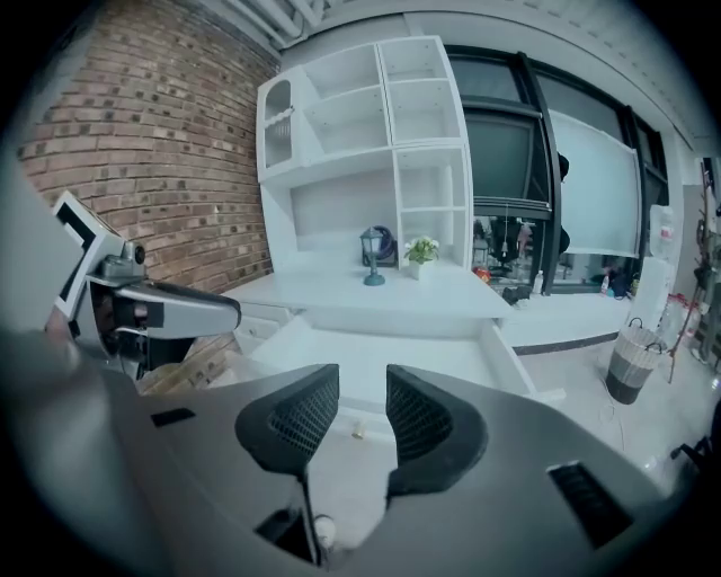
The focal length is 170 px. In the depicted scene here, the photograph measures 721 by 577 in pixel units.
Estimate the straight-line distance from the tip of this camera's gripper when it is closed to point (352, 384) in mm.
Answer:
295

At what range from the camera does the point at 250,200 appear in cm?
86.2

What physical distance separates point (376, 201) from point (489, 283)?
3.806ft

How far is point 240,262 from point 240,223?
0.716 ft

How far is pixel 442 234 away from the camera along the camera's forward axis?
897 mm

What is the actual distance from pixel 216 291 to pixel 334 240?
74.3 cm

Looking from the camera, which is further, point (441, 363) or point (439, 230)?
point (439, 230)

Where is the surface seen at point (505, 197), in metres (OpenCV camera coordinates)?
(1.113, -0.658, 1.009)

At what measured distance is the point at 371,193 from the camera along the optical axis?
37.16 inches

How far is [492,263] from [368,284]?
1298mm

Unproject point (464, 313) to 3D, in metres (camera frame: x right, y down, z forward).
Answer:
(0.238, 0.072, 0.356)

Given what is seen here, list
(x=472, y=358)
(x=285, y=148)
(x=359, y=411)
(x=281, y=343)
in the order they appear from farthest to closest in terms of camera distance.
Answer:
(x=285, y=148), (x=281, y=343), (x=472, y=358), (x=359, y=411)

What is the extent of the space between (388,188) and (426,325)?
807 mm

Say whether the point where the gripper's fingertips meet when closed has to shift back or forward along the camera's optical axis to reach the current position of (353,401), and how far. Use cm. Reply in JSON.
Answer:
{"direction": "forward", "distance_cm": 13.3}

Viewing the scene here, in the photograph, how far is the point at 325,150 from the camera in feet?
2.79

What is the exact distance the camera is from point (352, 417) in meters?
0.23

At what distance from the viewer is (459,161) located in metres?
0.55

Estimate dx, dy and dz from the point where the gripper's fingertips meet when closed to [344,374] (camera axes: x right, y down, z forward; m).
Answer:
(-0.034, 0.166, 0.269)

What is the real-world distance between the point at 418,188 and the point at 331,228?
584 millimetres

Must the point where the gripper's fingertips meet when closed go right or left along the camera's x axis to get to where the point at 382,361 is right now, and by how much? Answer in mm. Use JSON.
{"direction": "right", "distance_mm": 60}

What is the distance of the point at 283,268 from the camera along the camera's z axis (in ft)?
3.26

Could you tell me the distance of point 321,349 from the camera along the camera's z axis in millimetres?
466

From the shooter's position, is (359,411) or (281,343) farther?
(281,343)

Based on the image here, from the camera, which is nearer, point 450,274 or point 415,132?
point 450,274

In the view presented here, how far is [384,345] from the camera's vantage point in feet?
1.52

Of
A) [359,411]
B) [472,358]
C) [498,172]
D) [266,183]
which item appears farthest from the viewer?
[498,172]

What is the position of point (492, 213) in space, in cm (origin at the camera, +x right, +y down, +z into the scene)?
(96.5, -50.8, 102.3)
